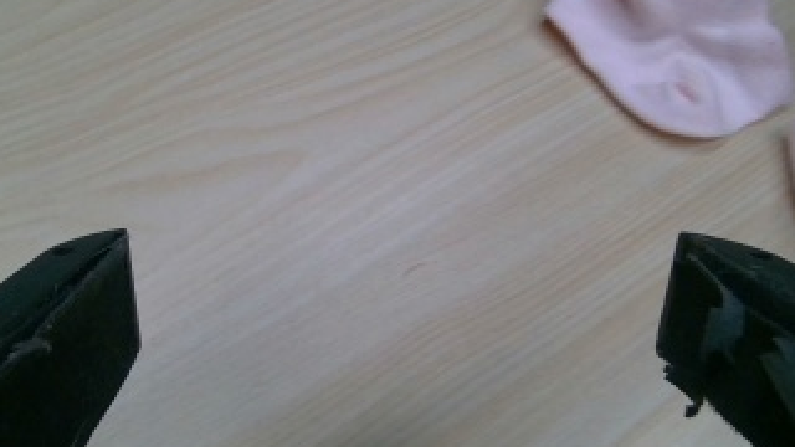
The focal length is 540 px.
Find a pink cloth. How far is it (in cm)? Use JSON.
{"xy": [657, 8], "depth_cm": 22.3}
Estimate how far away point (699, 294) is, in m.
0.08
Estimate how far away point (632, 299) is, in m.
0.17
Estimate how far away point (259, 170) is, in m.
0.19
